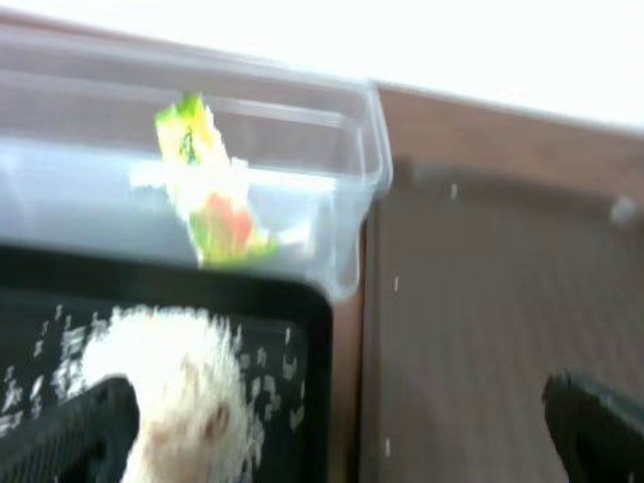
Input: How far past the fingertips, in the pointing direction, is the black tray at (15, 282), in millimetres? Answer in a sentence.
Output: Depth-wise, along the approach, the black tray at (15, 282) lies in front of the fingers by 161 mm.
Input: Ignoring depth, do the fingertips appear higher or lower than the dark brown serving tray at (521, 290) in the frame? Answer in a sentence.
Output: In the frame, the fingertips appear lower than the dark brown serving tray at (521, 290).
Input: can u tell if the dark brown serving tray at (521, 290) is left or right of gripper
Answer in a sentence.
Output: The side of the gripper that the dark brown serving tray at (521, 290) is on is the right.
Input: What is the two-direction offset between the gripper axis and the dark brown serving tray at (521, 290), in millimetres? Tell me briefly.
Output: You'd move 146 mm to the right and 116 mm down.
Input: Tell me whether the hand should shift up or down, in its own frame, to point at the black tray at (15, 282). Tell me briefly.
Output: Move down.
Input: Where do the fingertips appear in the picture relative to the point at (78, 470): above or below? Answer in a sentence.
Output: In the picture, the fingertips are above the point at (78, 470).
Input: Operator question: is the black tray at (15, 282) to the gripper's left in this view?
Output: yep
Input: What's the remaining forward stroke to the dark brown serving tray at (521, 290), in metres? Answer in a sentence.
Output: To be level with the dark brown serving tray at (521, 290), the gripper must still advance 0.226 m.
